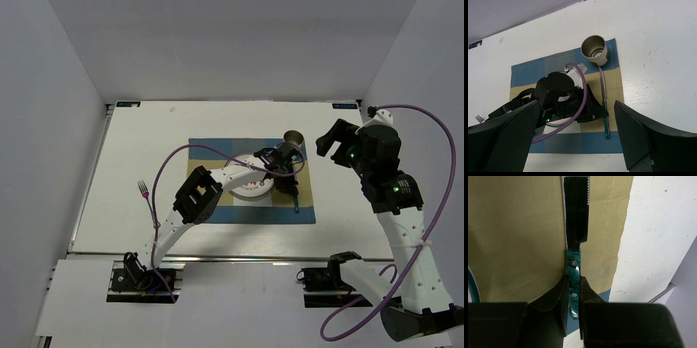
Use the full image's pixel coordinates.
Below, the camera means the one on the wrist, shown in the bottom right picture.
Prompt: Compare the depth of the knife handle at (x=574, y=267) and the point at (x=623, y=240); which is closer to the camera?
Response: the knife handle at (x=574, y=267)

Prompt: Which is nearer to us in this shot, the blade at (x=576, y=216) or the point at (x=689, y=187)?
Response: the blade at (x=576, y=216)

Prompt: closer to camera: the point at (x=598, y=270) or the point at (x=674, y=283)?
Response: the point at (x=598, y=270)

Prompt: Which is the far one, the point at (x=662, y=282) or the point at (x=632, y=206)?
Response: the point at (x=662, y=282)

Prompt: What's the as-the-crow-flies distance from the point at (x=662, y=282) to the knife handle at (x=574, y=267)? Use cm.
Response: 33.3 cm

